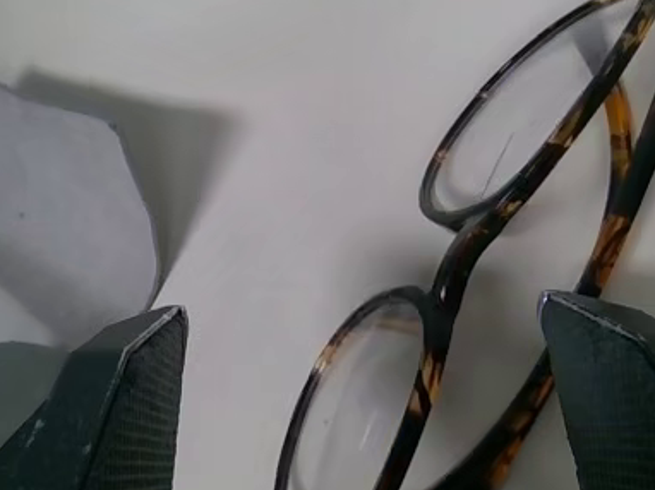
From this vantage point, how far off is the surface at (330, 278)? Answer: 0.158 m
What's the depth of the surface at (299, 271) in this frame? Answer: 0.163 m
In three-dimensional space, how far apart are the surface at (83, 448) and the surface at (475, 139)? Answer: 0.114 m
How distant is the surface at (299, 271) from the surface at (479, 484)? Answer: 0.068 m
